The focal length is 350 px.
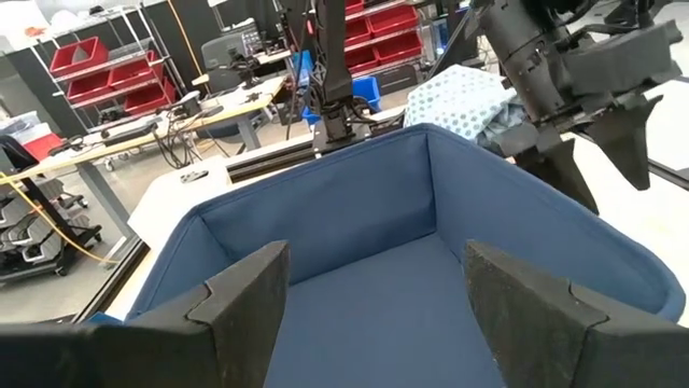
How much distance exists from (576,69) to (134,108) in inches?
193.63

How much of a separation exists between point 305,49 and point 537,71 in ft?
1.440

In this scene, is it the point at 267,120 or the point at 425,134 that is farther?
the point at 267,120

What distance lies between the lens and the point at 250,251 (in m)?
0.379

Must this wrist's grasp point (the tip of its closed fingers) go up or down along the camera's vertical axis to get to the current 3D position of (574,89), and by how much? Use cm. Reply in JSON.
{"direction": "up", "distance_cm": 10.2}

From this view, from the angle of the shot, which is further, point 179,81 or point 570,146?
point 179,81

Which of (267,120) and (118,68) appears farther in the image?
(118,68)

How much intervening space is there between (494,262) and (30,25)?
5.832 meters

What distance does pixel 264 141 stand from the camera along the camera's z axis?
2442 millimetres

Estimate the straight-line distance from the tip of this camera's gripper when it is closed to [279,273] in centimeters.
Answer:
3.2

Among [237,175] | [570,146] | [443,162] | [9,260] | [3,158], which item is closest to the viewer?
[570,146]

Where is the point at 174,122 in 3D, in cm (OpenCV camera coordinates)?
(-100.9, -43.7, 202.9)

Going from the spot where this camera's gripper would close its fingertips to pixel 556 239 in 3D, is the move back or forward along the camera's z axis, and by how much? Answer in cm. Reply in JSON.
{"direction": "forward", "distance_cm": 9.8}

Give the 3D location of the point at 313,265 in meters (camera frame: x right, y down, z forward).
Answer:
(-0.038, 0.079, 0.400)

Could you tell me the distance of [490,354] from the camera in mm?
277

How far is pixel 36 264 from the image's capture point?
241.8cm

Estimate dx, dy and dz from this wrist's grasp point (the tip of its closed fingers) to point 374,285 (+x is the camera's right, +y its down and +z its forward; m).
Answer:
(0.019, 0.076, 0.266)

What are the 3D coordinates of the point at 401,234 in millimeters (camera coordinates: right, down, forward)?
(62, 43, 405)

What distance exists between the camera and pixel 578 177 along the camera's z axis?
29.8 cm

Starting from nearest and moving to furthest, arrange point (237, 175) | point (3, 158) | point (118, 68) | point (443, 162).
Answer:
point (443, 162) < point (237, 175) < point (3, 158) < point (118, 68)

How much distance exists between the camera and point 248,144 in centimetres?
225.7

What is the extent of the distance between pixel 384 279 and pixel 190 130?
6.007 ft

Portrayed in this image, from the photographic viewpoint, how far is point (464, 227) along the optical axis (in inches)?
13.06

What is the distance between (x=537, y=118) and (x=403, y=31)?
3.987m

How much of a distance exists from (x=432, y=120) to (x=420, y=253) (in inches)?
11.30

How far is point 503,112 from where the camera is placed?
53.2 centimetres

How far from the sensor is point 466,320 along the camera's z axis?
30.8 centimetres
